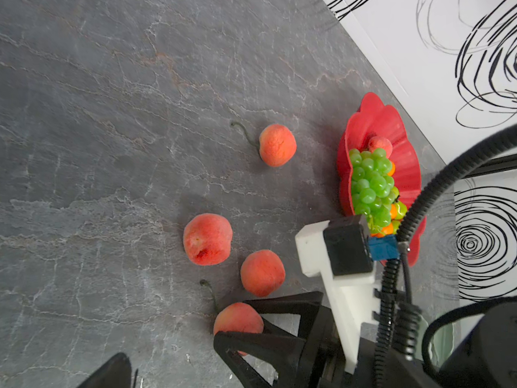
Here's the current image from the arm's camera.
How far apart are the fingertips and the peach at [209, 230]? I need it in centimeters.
13.5 centimeters

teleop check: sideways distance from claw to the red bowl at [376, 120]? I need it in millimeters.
right: 201 millimeters

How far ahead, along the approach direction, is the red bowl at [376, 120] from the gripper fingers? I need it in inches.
15.8 inches

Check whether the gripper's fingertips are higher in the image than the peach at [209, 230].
no

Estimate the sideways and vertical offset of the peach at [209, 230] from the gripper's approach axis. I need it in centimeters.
left: 3.8 centimeters / down: 2.5 centimeters

